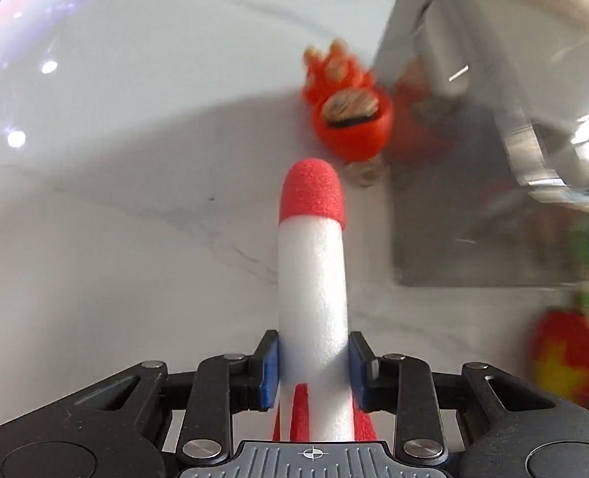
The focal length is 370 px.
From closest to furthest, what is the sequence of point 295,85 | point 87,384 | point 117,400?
point 117,400 → point 87,384 → point 295,85

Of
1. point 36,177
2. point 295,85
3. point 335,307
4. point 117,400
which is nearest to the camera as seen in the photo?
point 117,400

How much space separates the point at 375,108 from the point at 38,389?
0.283m

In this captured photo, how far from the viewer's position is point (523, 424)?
6.0 cm

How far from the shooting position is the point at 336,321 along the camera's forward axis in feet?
0.418

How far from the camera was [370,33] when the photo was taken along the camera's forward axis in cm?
33.6

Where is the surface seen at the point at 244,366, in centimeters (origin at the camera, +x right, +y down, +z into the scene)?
(-1.4, 3.6, 10.2)

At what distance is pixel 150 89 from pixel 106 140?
5.6cm

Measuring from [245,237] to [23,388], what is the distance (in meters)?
0.183

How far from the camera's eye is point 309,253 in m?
0.135

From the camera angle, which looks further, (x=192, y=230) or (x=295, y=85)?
(x=295, y=85)

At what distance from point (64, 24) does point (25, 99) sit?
0.350 feet

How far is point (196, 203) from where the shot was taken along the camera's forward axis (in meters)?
0.243

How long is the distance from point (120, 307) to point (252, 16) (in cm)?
28.7

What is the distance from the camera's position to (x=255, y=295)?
0.746 ft

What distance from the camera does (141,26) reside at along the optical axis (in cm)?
29.7

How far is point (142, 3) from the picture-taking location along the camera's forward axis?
310mm

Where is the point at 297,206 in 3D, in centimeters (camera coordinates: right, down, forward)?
(0.1, -1.2, 14.4)

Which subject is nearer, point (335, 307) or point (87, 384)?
point (335, 307)

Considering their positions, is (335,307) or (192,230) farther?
(192,230)

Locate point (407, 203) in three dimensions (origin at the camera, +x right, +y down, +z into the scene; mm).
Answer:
(71, -23, 231)

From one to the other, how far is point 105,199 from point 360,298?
0.602 ft

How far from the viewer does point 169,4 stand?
0.314m
